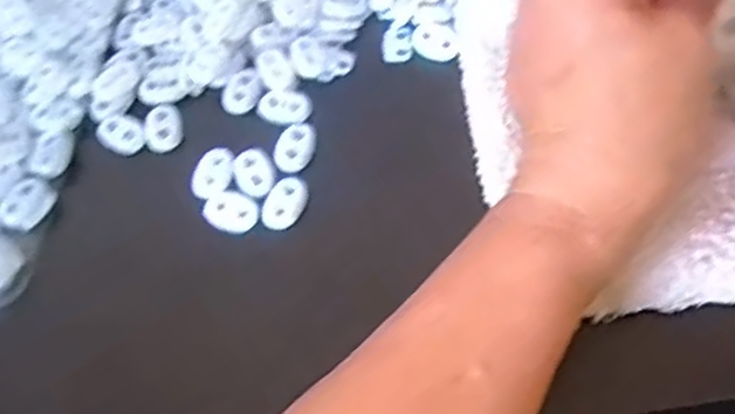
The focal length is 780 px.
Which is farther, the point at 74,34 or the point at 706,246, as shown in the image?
the point at 74,34

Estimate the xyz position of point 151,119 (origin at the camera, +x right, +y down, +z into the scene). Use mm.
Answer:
(-96, -39, 347)

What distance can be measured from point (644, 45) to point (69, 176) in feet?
0.79

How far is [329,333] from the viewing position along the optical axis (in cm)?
30.1

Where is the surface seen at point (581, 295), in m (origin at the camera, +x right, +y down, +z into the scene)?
(0.066, 0.027, 0.241)

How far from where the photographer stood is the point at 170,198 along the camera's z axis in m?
0.33

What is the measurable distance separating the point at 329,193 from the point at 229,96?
72mm

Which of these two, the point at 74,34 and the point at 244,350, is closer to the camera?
the point at 244,350

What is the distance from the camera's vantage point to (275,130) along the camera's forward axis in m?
0.34

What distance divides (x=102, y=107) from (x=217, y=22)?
65mm

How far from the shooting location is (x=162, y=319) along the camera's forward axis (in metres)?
0.31

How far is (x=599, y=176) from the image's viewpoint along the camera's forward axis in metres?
0.24

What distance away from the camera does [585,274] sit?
24.0cm

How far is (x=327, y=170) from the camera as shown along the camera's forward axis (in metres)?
0.33

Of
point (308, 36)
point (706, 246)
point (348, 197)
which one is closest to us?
point (706, 246)

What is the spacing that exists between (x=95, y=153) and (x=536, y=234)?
0.20 metres

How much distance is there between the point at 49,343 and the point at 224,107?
124 mm

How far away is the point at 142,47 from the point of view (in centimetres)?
36.6

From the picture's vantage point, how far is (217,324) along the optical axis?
310 millimetres

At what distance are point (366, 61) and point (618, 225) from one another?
6.24 inches

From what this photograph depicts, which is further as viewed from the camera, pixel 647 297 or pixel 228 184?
pixel 228 184

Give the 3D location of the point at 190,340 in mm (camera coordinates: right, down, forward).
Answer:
(-70, 53, 308)

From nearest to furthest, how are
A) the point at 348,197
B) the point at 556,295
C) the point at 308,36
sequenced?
1. the point at 556,295
2. the point at 348,197
3. the point at 308,36
